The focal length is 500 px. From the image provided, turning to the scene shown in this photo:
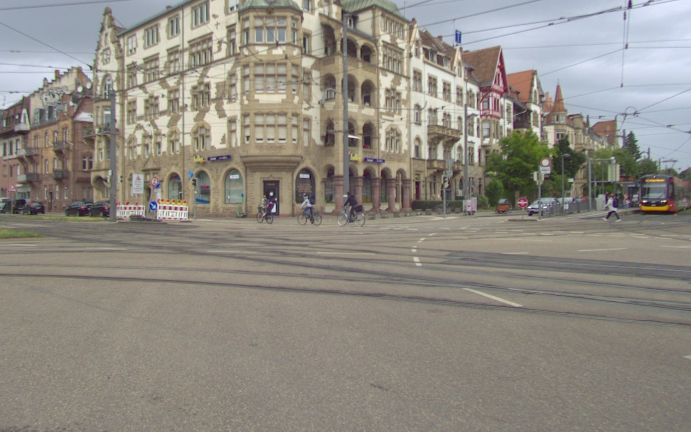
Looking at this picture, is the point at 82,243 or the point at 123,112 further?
the point at 123,112

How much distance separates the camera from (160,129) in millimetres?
44923

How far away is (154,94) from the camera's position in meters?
45.4

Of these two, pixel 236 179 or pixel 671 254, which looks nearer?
pixel 671 254

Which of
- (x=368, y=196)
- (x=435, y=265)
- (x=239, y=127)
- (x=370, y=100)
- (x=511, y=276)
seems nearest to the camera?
(x=511, y=276)

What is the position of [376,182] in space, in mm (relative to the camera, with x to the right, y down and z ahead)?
(2642, -2853, 43172)

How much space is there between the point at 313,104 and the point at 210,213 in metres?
12.2

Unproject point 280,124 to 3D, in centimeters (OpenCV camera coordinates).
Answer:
(-486, -658, 3611)

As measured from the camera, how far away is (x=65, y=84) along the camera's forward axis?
227ft

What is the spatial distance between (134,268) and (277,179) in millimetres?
26745

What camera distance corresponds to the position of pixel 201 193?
137 feet

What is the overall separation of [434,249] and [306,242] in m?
4.77

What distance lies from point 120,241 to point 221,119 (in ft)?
74.5

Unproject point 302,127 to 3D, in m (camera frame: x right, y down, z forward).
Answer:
(-3.41, -6.73, 38.39)

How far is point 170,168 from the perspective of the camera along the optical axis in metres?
44.0

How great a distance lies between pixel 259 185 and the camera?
3683 cm

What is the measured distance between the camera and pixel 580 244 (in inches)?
614

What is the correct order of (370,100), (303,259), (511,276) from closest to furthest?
(511,276) → (303,259) → (370,100)

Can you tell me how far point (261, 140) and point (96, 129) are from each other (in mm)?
25507

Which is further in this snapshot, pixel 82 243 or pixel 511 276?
pixel 82 243

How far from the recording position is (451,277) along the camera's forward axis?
9331 millimetres

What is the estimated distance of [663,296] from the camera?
771 centimetres

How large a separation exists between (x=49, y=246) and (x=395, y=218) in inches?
988
